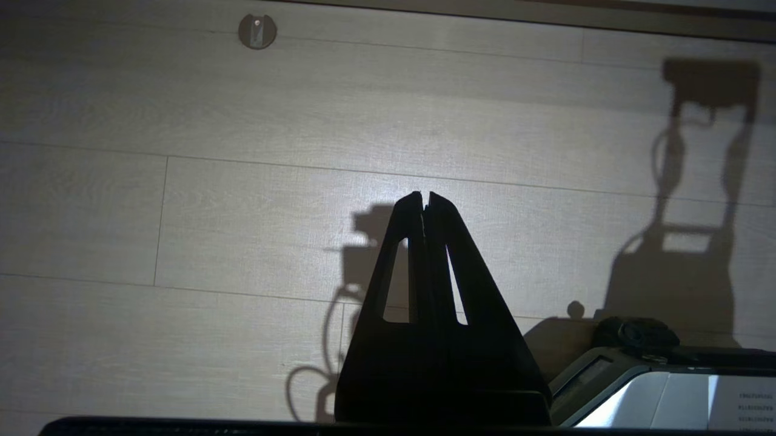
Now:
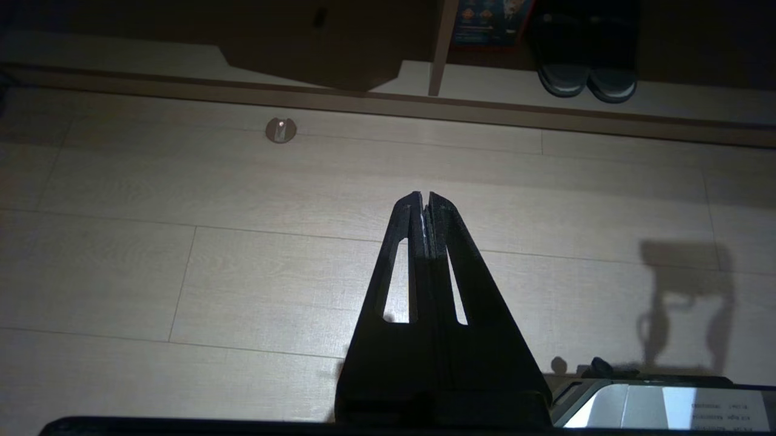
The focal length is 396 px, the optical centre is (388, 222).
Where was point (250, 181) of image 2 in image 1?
[224, 100]
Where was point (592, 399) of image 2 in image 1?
[625, 387]
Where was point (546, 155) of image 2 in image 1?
[586, 64]
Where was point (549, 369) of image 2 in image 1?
[565, 314]
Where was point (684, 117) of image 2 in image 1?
out of view
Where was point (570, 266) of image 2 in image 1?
[601, 201]
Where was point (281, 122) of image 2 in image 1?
[257, 21]
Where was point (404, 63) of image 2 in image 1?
out of view
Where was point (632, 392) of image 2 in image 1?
[672, 380]
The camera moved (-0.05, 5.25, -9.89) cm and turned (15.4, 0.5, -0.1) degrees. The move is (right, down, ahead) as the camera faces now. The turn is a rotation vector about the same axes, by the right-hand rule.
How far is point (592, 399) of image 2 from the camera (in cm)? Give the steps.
Same point in image 1: (625, 387)
Lens distortion: small
Without the rotation = (625, 387) rotated by (-15.4, -0.5, 0.1) degrees = (660, 531)
Shift in y = 531 - 399 = 132 px
Pixels from centre = 531 - 222 = 309 px
Depth = (focal length × move down - pixels from centre × move ahead) / shift = (396 × 5.25 - 309 × (-9.89)) / 132 = (2079 - (-3056.01)) / 132 = 5135.01 / 132 = 38.9 cm
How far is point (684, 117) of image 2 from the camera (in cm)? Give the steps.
Same point in image 1: out of view, so can't triangulate
Depth ≈ 68.6 cm
